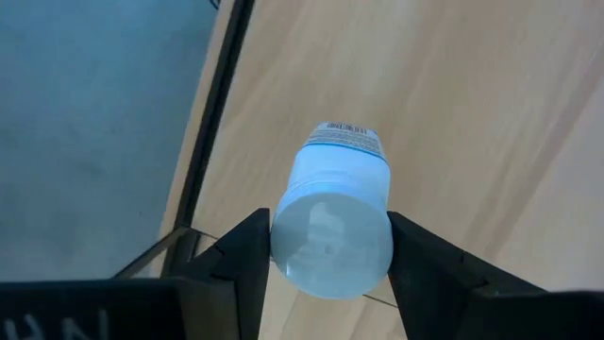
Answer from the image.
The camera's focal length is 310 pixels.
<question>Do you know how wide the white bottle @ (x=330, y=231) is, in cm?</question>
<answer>approximately 3.3 cm</answer>
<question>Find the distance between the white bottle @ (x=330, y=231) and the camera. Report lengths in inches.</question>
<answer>approximately 3.7 in</answer>
